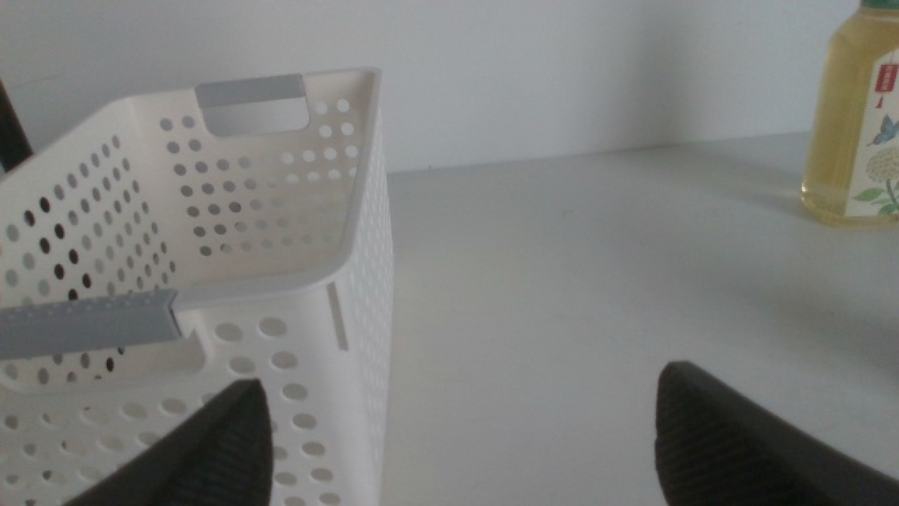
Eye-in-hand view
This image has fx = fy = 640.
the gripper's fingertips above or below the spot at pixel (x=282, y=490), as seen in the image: Above
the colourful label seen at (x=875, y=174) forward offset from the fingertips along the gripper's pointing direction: 33 cm
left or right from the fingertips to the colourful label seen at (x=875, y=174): Right
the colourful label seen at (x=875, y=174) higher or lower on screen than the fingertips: Higher
